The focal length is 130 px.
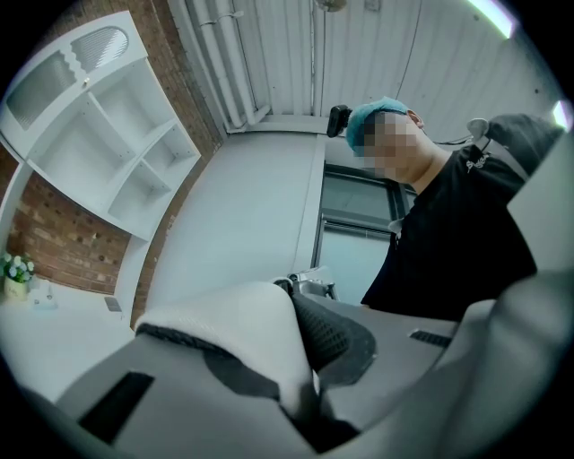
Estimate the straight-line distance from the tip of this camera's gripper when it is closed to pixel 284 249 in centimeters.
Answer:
71.3

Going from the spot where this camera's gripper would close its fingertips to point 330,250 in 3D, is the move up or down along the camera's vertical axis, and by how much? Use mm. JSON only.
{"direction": "down", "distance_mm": 138}

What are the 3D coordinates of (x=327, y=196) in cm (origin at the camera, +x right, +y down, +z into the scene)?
(46.1, -36.3, 148.2)

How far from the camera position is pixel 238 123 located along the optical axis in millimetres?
1104

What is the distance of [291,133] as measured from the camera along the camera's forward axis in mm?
1344

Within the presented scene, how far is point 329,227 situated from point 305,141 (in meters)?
0.923

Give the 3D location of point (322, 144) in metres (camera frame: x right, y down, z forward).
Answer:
(0.353, -0.844, 1.211)

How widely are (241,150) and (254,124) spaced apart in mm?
296

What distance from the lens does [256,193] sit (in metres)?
1.007

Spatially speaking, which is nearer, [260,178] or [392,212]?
[260,178]

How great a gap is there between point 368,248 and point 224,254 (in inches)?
46.74

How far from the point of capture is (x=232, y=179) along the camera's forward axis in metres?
1.091

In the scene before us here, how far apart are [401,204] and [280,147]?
145.3cm

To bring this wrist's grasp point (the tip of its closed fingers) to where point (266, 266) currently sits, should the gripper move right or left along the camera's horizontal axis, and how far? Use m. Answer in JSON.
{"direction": "left", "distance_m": 0.129}

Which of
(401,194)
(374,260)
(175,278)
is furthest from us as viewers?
(401,194)

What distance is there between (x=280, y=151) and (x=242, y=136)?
1.996ft

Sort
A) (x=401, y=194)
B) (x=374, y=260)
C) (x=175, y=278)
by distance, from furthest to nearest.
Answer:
1. (x=401, y=194)
2. (x=374, y=260)
3. (x=175, y=278)

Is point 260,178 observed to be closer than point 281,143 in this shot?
Yes

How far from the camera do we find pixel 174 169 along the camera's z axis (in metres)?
0.729

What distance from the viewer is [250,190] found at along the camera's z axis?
102.4 centimetres

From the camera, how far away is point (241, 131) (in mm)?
1197

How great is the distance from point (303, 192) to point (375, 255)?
2.844ft

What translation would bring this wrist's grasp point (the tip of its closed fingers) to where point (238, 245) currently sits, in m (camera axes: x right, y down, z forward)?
(-0.326, 0.054, 0.737)

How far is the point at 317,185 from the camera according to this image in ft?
3.264

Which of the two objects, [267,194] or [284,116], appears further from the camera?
[284,116]

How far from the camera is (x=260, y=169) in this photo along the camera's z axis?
1.114 meters

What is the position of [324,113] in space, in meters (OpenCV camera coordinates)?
(0.416, -1.300, 1.225)
